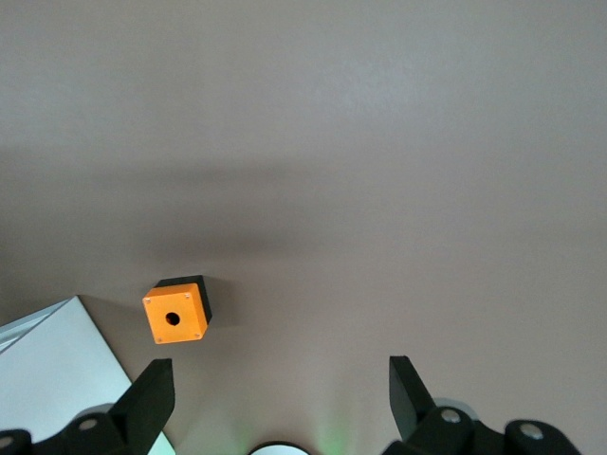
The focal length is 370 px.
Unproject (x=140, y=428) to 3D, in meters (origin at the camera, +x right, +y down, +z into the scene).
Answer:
(-0.055, 0.066, 0.120)

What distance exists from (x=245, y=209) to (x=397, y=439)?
50.5 centimetres

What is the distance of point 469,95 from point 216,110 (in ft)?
1.14

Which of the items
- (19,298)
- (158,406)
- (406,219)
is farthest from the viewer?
(19,298)

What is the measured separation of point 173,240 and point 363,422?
0.46m

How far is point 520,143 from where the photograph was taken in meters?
0.51

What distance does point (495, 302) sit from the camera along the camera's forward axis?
23.02 inches

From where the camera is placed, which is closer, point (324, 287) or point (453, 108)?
point (453, 108)

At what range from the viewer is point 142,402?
0.397ft

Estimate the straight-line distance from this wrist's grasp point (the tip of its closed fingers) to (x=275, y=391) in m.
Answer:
0.53

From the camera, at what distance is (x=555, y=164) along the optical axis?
520 mm

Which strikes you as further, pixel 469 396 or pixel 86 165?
pixel 469 396

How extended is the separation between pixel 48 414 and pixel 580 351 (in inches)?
31.45

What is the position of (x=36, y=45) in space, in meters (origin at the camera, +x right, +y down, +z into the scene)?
(-0.361, -0.246, 0.488)

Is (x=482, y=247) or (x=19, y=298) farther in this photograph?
(x=19, y=298)

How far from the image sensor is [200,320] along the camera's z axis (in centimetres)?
54.4

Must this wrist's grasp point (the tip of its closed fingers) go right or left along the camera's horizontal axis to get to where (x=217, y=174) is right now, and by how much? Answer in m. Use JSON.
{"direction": "left", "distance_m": 0.117}

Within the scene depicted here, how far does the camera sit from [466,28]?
47.2 cm

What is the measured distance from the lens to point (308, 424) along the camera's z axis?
2.173 ft

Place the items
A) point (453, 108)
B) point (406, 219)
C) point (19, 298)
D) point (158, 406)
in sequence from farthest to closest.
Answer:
point (19, 298) > point (406, 219) > point (453, 108) > point (158, 406)

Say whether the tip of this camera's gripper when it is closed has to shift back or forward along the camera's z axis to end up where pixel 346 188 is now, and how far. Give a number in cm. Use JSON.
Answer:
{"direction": "forward", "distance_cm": 37.2}

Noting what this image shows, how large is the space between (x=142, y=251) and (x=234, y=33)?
34.6 cm

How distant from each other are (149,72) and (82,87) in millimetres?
97

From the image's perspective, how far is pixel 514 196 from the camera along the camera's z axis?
0.54m

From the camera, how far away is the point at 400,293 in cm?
58.3

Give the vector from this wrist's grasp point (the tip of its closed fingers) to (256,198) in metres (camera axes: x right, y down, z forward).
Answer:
(-0.062, -0.105, 0.379)

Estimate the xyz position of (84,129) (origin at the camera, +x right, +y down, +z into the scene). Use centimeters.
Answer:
(-31.5, -14.2, 51.8)
